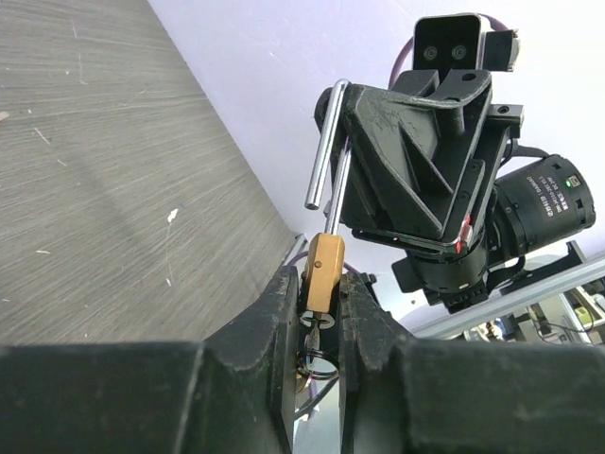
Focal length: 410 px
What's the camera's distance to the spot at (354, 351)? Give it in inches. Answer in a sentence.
The range from the camera to the spot at (354, 351) is 2.8 in.
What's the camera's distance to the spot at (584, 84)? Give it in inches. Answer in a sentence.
The range from the camera to the spot at (584, 84) is 23.6 in.
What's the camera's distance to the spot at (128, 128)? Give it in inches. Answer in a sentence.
The range from the camera to the spot at (128, 128) is 18.7 in.
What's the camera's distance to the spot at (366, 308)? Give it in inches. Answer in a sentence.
The range from the camera to the spot at (366, 308) is 4.0 in.
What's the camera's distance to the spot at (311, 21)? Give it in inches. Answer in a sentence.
The range from the camera to the spot at (311, 21) is 25.8 in.
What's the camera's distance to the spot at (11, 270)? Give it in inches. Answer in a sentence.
The range from the camera to the spot at (11, 270) is 11.3 in.
